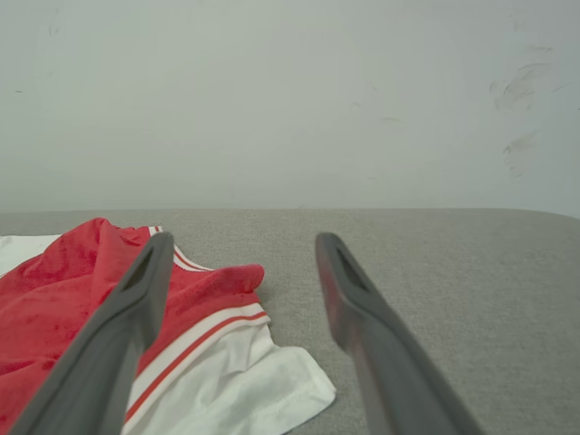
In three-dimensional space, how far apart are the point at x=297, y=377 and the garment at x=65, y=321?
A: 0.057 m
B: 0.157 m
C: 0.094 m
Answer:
B
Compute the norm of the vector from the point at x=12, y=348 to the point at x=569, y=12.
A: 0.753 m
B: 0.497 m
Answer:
A
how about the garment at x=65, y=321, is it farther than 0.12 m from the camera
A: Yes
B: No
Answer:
A
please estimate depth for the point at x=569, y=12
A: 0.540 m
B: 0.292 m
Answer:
A
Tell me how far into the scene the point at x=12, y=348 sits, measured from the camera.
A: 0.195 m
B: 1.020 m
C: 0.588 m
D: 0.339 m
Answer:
A
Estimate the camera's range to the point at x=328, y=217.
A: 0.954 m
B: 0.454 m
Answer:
B
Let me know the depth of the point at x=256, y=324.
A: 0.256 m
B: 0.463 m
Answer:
A
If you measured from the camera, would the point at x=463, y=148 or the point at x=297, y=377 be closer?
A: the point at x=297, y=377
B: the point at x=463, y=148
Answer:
A
